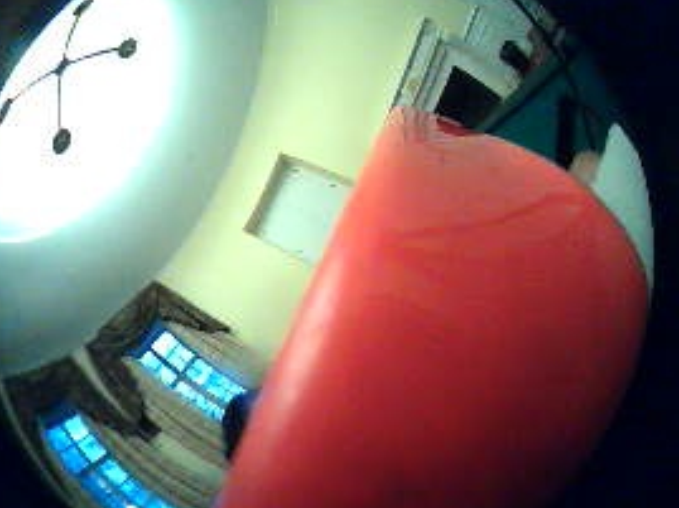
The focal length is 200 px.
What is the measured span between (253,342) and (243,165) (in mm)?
2937

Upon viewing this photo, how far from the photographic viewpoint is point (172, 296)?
2154mm

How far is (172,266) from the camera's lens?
8.453 feet

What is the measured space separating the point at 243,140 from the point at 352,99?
6.375ft

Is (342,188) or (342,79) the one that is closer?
(342,79)

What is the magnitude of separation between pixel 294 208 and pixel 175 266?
2.29 meters

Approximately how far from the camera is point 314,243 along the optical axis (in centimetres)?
306.8

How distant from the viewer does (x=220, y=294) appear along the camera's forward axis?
2570 mm

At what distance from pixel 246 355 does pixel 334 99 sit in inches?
144.03

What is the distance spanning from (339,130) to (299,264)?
209.2 centimetres

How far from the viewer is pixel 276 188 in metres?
3.17

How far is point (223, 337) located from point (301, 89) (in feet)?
12.10

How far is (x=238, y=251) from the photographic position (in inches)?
112.76

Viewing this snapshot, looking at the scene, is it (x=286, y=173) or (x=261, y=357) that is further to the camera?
(x=286, y=173)

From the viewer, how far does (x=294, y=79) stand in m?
2.21

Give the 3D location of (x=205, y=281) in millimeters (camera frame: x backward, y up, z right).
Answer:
(-2602, -440, -2074)

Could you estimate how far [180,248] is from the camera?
108.46 inches

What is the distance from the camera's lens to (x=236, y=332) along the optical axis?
2400 mm

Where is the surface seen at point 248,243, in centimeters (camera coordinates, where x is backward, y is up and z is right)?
(-292.4, 16.7, -145.1)

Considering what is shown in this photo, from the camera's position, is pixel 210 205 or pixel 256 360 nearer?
pixel 256 360

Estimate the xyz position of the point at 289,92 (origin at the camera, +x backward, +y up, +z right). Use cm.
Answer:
(-233.5, 245.8, -69.4)
